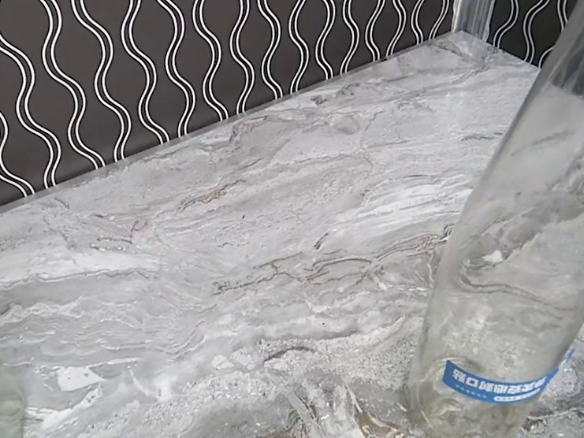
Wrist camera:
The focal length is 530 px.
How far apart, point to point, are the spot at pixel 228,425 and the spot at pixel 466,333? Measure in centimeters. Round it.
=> Close to 18 cm.
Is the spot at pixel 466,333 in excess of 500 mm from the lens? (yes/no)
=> no
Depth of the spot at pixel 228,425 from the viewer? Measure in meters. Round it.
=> 0.36 m, roughly.
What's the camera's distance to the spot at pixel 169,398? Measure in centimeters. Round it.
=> The camera is 37 cm from the spot at pixel 169,398.
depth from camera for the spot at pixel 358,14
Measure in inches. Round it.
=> It's roughly 29 in from the lens.
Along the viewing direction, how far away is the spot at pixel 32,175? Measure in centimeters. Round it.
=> Looks like 56 cm.
